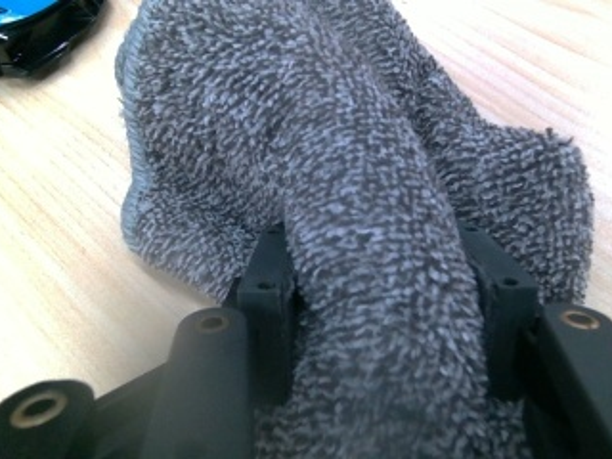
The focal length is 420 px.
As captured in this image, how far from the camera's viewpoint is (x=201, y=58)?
0.318 feet

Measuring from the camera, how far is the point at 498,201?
0.10 m

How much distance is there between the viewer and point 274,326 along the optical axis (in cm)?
7.1

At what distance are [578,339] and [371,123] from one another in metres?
0.05

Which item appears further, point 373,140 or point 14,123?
point 14,123

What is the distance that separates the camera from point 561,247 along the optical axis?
90 millimetres

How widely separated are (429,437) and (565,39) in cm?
15.0

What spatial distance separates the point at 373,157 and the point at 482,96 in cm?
7.8

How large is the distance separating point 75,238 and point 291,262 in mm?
75

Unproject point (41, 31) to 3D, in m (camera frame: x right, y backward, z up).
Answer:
(-0.086, -0.141, 0.065)

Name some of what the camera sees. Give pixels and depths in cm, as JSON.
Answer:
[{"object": "cloth", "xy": [349, 144], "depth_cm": 8.3}]

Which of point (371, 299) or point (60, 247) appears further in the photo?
point (60, 247)

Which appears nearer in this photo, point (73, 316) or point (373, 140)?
point (373, 140)

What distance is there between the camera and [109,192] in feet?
0.41

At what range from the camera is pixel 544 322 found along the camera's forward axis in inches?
2.66

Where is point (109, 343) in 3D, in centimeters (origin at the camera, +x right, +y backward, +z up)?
(-5.1, -11.0, -3.0)

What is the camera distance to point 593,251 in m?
0.11

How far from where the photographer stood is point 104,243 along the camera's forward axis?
121 millimetres
